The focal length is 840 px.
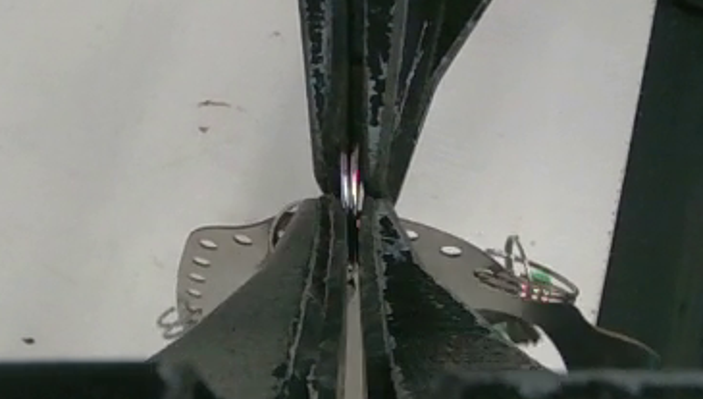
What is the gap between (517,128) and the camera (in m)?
0.47

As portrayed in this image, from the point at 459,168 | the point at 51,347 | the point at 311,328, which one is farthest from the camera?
the point at 459,168

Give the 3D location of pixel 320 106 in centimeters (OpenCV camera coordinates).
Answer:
(-0.5, -1.6, 14.3)

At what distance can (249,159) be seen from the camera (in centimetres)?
46.3

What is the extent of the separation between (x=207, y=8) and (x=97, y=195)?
127 mm

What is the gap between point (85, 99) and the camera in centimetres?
47.0

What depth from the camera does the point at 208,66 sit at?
1.573ft

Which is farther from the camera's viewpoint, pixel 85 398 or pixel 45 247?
pixel 45 247

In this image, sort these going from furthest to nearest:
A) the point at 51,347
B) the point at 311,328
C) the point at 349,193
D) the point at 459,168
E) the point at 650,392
the point at 459,168 > the point at 51,347 > the point at 349,193 > the point at 311,328 > the point at 650,392

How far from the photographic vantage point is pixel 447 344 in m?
0.09

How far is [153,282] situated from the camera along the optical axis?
44.1 centimetres

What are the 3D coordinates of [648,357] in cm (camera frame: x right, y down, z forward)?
(15.3, 8.1, 43.8)

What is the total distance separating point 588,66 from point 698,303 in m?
0.15

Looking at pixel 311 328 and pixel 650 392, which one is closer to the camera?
pixel 650 392

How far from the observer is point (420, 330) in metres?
0.09

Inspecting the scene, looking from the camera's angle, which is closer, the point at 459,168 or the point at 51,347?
the point at 51,347

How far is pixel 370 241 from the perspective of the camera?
11.9cm

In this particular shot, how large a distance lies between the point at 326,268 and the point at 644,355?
37.2 centimetres

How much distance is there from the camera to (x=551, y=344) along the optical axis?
438mm

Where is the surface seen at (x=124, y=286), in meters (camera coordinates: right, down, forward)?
(-0.117, 0.044, 0.440)

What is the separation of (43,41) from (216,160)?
127 mm

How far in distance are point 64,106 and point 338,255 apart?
39.4cm

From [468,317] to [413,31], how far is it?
76 millimetres
